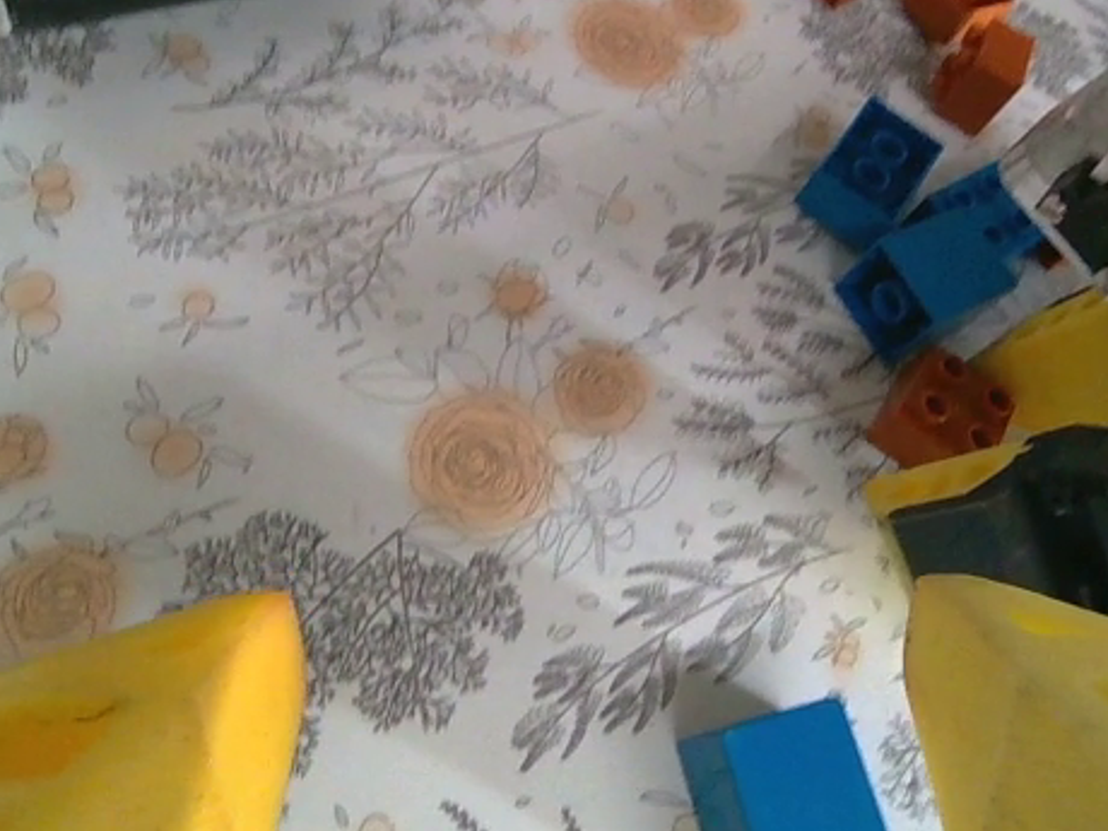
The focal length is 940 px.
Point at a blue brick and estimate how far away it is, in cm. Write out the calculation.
Pixel: (784, 800)
Edge pixels: (698, 827), (867, 778)
Size in pixels = sqrt((867 - 698)**2 + (827 - 778)**2) = 176 px
Real size ~ 4.1 cm
Distance = focal length * real size / size in pixels = 940 * 4.1 / 176 = 21.9 cm
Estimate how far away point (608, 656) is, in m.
0.24
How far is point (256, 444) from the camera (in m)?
0.24
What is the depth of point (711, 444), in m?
0.28
